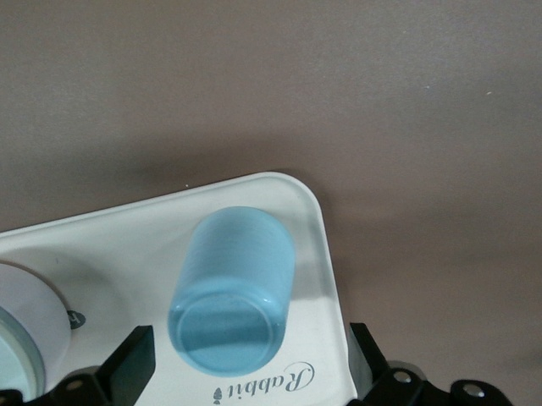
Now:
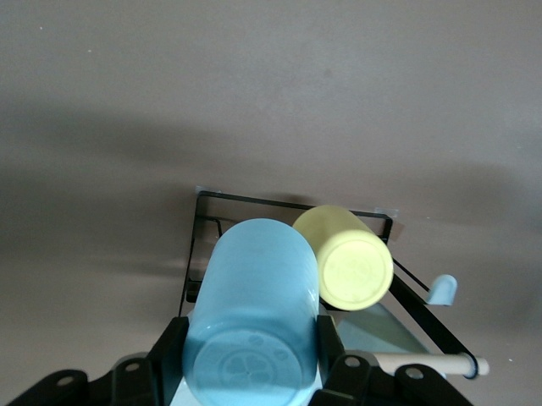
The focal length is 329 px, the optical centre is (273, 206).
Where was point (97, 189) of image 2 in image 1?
[500, 272]
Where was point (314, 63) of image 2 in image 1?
out of view
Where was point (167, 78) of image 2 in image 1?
out of view
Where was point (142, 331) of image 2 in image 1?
out of view
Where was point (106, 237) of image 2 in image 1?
[511, 329]
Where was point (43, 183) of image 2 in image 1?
[433, 284]
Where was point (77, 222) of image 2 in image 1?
[474, 320]
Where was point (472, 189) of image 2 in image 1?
out of view
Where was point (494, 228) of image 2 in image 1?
out of view
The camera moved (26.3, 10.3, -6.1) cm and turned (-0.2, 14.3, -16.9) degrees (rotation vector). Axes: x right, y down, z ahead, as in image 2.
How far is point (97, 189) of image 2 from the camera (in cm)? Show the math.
Same point in image 1: (500, 272)
Lens distortion: small
With the camera's turn undone = (500, 272) rotated by (0.2, -14.3, 16.9) degrees = (371, 308)
Parallax in x = 371 - 97 = 274 px
Pixels from centre = 371 - 273 = 98 px
Depth = (focal length * move right - pixels from centre * move ahead) / parallax = (329 * 26.3 - 98 * (-6.1)) / 274 = (8652.7 - (-597.8)) / 274 = 9250.5 / 274 = 33.8 cm
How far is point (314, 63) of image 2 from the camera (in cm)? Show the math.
Same point in image 1: out of view, so can't triangulate
Depth ≈ 33.0 cm
